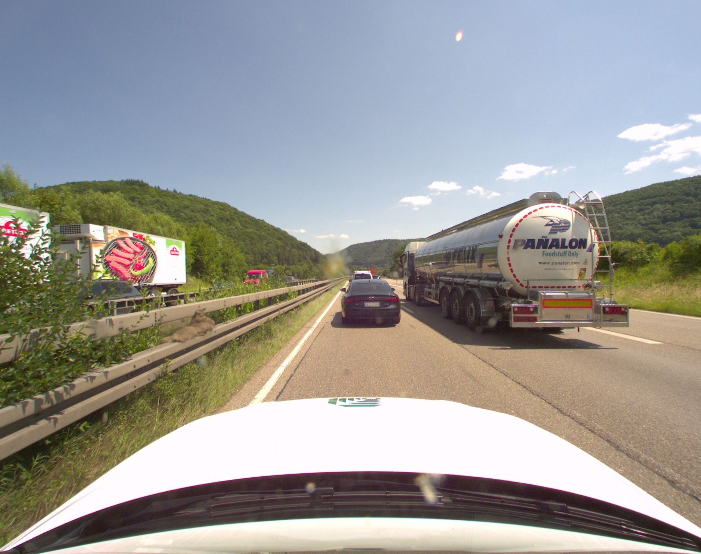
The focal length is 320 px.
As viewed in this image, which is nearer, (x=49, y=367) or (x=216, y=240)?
(x=49, y=367)

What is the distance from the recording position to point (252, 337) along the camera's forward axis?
702cm

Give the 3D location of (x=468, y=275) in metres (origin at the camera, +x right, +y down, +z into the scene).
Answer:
(3.72, -0.05, 10.20)

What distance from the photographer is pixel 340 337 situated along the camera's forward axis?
8.04m

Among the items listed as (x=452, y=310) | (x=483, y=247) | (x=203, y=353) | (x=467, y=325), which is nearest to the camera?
(x=203, y=353)

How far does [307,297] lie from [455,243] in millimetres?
7105

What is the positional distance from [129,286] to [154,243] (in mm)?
16623

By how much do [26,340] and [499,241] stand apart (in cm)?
791

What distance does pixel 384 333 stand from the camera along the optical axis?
27.6 feet

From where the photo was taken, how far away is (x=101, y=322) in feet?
9.34

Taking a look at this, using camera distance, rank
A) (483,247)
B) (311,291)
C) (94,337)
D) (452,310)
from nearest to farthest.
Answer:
1. (94,337)
2. (483,247)
3. (452,310)
4. (311,291)

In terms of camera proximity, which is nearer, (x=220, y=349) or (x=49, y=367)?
(x=49, y=367)

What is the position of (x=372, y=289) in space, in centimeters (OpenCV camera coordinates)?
(66, 36, 966)

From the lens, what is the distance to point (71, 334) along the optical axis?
2554mm

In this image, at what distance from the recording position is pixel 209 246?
56790 millimetres

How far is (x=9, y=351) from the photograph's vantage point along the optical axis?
6.72 ft

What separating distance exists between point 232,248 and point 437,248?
189 feet

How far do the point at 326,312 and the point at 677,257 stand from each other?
111ft

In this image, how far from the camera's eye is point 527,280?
701cm

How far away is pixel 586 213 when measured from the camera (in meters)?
6.88

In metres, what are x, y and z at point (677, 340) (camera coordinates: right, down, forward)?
(7.21, 1.39, 7.15)

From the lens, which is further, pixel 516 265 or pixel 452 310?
pixel 452 310

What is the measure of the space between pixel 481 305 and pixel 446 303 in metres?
3.09
